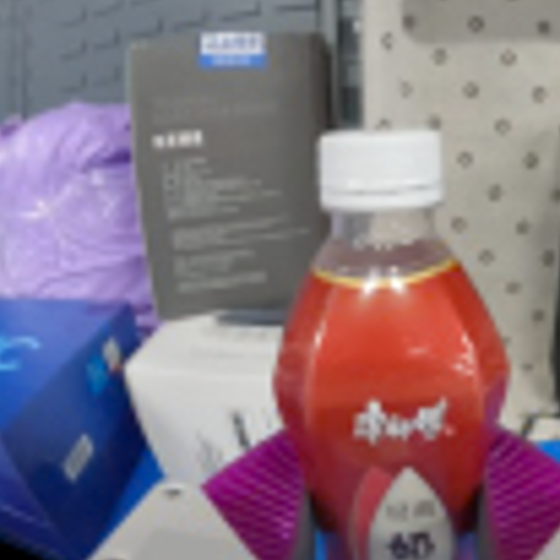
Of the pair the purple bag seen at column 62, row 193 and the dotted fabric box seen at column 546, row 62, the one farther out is the purple bag.
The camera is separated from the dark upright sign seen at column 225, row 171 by 322 mm.
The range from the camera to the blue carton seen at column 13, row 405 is 224 mm.
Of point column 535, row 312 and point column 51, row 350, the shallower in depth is point column 51, row 350.
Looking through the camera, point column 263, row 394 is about 269 mm away.
